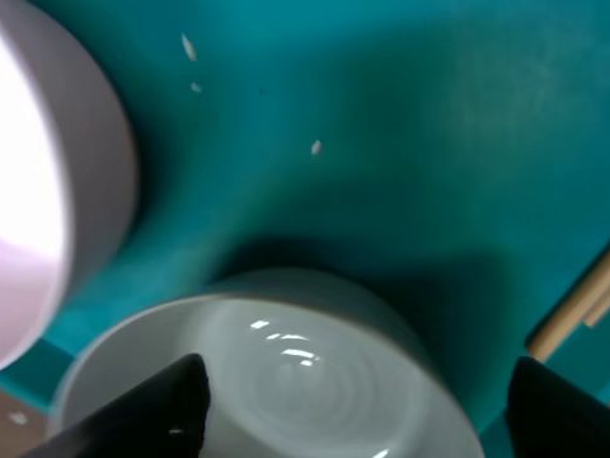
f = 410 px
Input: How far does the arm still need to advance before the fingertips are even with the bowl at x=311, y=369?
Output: 4.2 centimeters.
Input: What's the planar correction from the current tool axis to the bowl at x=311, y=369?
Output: Left by 1.7 centimeters / down by 3.7 centimeters.
